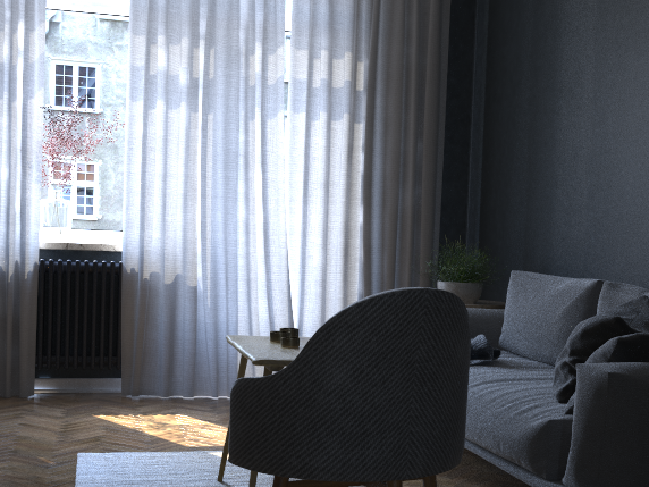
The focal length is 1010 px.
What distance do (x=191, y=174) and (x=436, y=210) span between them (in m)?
1.45

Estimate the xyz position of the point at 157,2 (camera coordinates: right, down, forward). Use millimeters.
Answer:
(-902, -1299, 5552)

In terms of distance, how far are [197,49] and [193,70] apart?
12cm

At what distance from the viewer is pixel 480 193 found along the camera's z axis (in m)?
6.00

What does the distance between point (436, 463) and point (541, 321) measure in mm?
1907

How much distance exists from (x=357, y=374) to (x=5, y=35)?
3.84 meters

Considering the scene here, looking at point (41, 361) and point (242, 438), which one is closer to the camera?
point (242, 438)

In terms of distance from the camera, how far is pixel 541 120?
5197mm

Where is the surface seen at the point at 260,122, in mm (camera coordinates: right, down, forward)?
(-358, -681, 5718)

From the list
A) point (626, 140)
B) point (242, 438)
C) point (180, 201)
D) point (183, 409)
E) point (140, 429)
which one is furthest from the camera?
point (180, 201)

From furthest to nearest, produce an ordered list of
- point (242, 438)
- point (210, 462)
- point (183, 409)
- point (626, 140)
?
point (183, 409) → point (626, 140) → point (210, 462) → point (242, 438)

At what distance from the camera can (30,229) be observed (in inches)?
214

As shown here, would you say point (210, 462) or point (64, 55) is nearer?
point (210, 462)

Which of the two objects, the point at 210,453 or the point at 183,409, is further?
the point at 183,409

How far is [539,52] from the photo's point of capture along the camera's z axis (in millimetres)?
5262

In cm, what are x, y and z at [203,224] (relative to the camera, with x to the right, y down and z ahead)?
(-67, -10, 560)

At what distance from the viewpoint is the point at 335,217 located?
228 inches

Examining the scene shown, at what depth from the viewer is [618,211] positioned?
437cm

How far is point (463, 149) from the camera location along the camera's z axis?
6172 mm

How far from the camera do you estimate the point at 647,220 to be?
4141mm

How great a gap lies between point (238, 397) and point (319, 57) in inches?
142

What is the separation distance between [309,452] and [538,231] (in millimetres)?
3136

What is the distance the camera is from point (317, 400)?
2.30 meters
